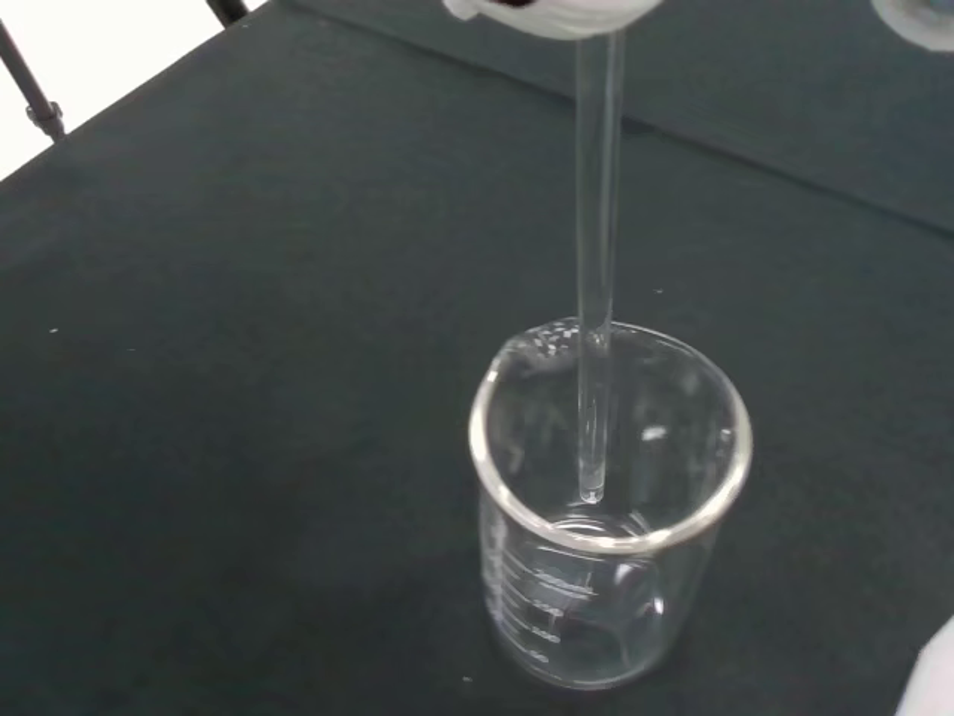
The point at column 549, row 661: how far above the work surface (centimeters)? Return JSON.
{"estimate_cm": 1.8}
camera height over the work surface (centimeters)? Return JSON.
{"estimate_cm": 27.7}
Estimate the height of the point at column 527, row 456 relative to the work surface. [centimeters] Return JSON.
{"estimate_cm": 6.1}
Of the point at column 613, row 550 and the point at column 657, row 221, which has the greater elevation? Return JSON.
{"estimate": "point at column 613, row 550"}
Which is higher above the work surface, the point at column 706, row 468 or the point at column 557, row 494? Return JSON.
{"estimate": "point at column 706, row 468"}
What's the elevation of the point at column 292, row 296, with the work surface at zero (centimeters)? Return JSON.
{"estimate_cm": 0.0}
